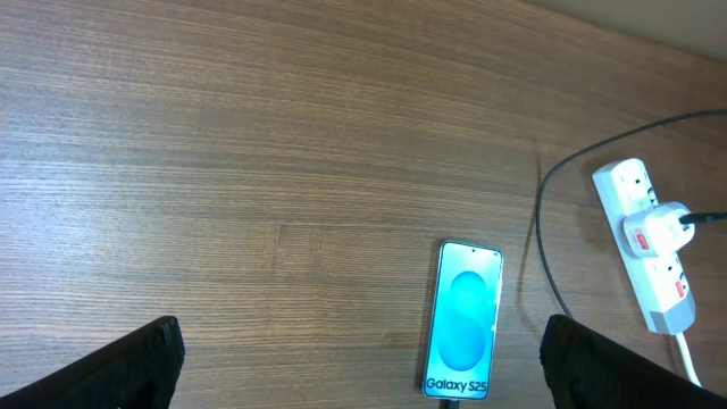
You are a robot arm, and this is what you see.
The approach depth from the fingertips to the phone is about 18.6 cm.
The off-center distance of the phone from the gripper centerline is 9.3 cm to the right.
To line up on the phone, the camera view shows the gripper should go down.
